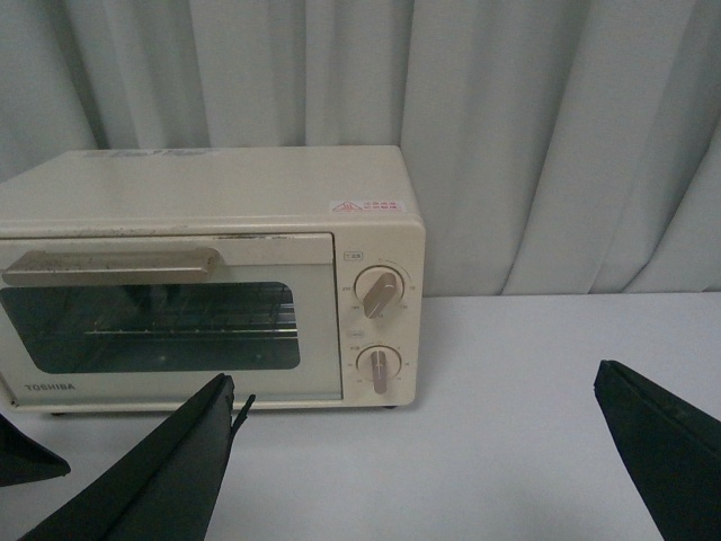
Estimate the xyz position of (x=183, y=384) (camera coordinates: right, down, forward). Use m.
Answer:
(-0.153, 0.094, 0.385)

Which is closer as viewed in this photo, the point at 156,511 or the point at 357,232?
the point at 156,511

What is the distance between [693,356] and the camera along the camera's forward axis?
1.626ft

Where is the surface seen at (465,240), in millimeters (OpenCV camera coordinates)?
(127, -43, 544)

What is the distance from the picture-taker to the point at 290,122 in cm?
46.8

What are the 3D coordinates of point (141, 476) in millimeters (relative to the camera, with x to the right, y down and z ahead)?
(-34, 31, 69)

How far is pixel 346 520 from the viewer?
0.337 meters

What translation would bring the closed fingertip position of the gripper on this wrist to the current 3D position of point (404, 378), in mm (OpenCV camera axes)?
(30, 65, 282)

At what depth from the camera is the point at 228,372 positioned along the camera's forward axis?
14.85 inches

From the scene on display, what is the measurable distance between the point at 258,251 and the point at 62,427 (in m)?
0.280

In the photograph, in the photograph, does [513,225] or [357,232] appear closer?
[357,232]

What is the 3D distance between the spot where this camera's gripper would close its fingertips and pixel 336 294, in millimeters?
239

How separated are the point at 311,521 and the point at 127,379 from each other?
0.194 metres

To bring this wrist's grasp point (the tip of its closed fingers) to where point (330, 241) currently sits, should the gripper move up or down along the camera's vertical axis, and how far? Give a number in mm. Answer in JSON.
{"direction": "up", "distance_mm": 46}

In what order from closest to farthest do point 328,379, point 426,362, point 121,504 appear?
point 121,504
point 328,379
point 426,362

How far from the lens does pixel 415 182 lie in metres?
0.497

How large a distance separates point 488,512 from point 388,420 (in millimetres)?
116

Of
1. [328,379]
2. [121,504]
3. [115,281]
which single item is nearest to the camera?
[121,504]

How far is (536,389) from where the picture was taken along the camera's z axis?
454 mm

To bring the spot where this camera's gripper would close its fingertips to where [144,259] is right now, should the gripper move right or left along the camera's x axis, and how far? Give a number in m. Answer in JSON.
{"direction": "left", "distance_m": 0.152}

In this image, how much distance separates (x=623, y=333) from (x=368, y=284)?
0.373 meters

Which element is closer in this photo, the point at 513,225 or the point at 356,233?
the point at 356,233

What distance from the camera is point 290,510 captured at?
13.54 inches

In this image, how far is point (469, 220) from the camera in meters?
0.527

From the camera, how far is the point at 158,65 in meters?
0.433

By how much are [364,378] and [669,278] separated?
17.79 inches

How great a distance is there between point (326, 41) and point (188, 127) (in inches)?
6.81
